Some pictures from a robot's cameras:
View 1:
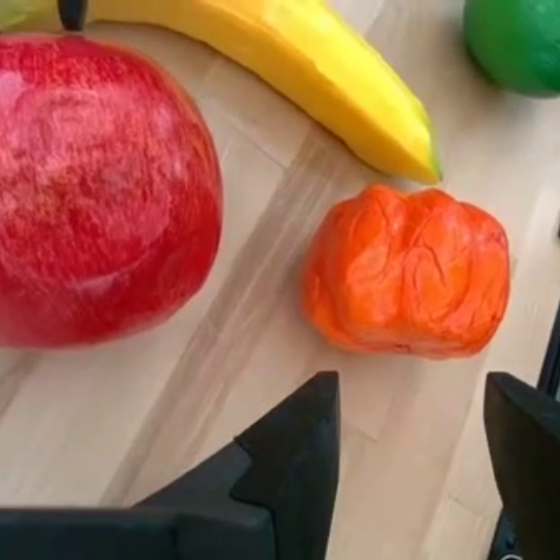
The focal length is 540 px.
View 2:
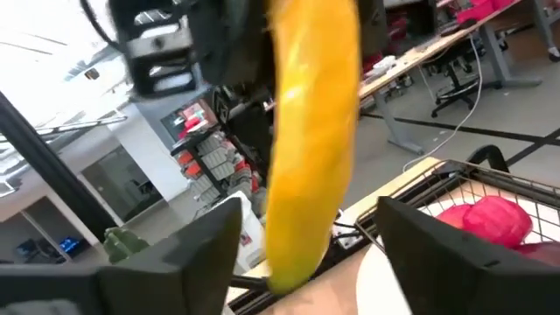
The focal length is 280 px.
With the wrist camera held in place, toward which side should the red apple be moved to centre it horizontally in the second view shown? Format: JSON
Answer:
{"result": "left"}
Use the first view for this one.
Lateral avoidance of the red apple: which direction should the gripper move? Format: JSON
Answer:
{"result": "right"}
